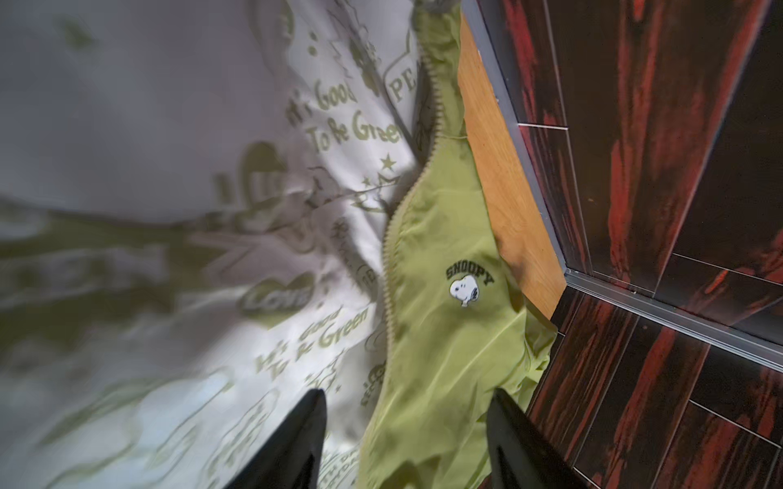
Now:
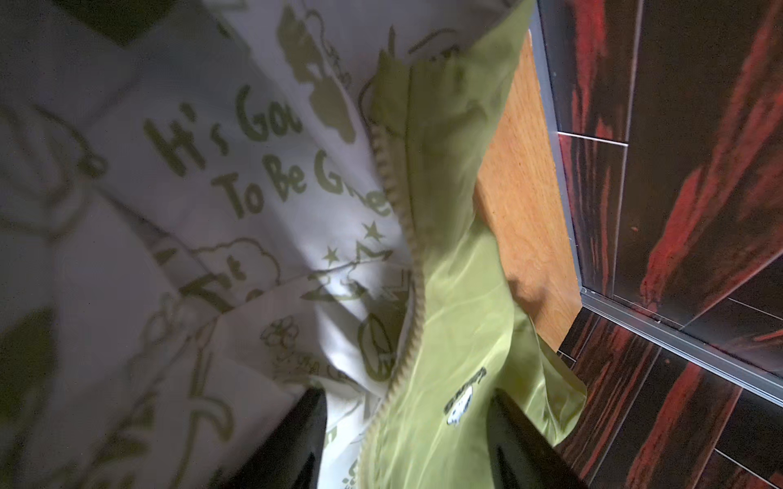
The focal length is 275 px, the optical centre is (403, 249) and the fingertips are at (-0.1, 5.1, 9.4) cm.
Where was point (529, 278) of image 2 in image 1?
[506, 244]
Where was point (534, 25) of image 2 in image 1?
[486, 47]
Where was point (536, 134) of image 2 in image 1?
[494, 122]
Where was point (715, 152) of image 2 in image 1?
[623, 127]
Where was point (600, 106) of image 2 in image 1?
[543, 101]
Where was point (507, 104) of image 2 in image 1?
[467, 97]
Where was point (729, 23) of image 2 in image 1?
[602, 36]
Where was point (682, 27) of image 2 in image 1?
[577, 40]
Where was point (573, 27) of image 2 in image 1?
[513, 46]
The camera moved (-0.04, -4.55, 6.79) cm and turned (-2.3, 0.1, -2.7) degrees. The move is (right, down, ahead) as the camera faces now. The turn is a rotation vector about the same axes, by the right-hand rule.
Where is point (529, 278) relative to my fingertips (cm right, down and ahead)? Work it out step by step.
In image 1: (506, 244)
Lens distortion: small
With the camera's turn undone = (506, 244) rotated by (2.3, -0.1, 2.7) degrees = (506, 238)
Parallax in y = 238 - 278 = -40 px
Pixels from centre = 238 - 249 = -11 px
Depth = (focal length × move down - pixels from centre × move ahead) / parallax = (275 × (-4.55) - (-11) × 6.79) / (-40) = (-1251.25 - (-74.69)) / (-40) = -1176.56 / (-40) = 29.4 cm
Right of the camera ≈ 13.4 cm
Down from the camera ≈ 2.9 cm
From the fingertips = (right, down, depth) - fingertips = (13.4, 2.9, 29.4) - (-0.1, 5.1, 9.4) = (13.5, -2.2, 20.0) cm
Between the fingers? no
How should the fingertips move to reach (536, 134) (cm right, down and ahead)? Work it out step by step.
In image 1: (494, 122)
Lens distortion: small
With the camera's turn undone = (494, 122) rotated by (2.3, -0.1, 2.7) degrees = (501, 113)
Parallax in x = 501 - 536 = -35 px
Pixels from centre = 501 - 403 = 98 px
Depth = (focal length × move right - pixels from centre × move ahead) / parallax = (275 × (-0.04) - 98 × 6.79) / (-35) = (-11 - 665.42) / (-35) = -676.42 / (-35) = 19.3 cm
Right of the camera ≈ 9.3 cm
Down from the camera ≈ -7.6 cm
From the fingertips = (right, down, depth) - fingertips = (9.3, -7.6, 19.3) - (-0.1, 5.1, 9.4) = (9.4, -12.7, 9.9) cm
Between the fingers? no
